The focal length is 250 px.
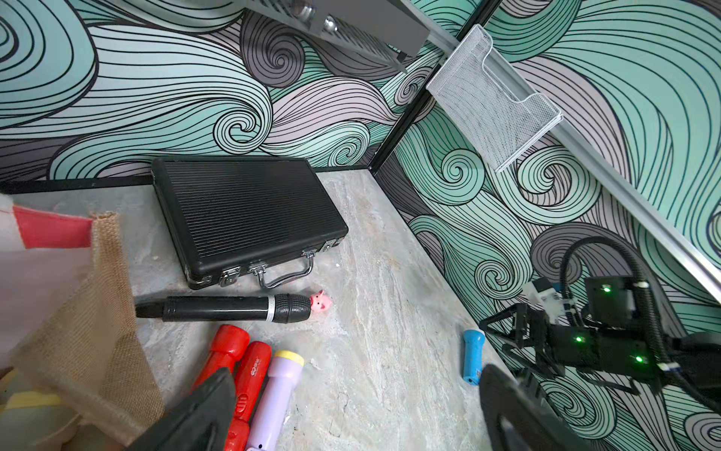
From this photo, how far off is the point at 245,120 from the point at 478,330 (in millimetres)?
721

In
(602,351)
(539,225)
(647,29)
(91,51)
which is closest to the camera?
(91,51)

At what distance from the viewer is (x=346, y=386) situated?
0.416m

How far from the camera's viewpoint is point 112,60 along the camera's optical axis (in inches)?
12.65

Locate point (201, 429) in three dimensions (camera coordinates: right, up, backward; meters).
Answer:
(-0.046, -0.055, -0.074)

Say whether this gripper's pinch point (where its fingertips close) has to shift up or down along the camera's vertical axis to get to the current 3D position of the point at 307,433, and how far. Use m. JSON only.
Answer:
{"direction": "down", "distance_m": 0.216}

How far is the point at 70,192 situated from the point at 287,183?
0.311 metres

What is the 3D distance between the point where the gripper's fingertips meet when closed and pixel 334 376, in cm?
36.8

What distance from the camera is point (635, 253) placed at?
515 mm

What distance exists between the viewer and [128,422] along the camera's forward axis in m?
0.132

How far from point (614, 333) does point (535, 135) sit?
34.9 centimetres

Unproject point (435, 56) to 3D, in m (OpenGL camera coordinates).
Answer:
(0.202, 0.413, -0.642)

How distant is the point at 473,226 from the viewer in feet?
2.358

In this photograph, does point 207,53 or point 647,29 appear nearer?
point 207,53

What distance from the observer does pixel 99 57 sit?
0.312m

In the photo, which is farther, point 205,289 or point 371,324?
point 371,324

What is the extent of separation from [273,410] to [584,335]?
45.6 cm

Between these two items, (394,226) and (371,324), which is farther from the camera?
(394,226)

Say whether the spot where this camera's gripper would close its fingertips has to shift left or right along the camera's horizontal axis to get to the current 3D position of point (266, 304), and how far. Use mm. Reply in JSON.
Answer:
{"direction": "left", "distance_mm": 136}

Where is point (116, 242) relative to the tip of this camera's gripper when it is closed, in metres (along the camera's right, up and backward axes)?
(-0.159, 0.043, -0.072)

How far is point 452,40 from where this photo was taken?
1.924ft

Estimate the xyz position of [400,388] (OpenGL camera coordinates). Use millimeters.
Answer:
(82, -273, -464)

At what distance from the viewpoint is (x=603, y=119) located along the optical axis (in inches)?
19.93

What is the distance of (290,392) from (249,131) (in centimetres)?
44.9

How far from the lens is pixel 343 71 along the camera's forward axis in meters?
0.530

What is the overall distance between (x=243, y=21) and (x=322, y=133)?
0.287 m

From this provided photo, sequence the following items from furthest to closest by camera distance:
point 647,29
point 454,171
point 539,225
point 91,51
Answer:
point 454,171
point 539,225
point 647,29
point 91,51
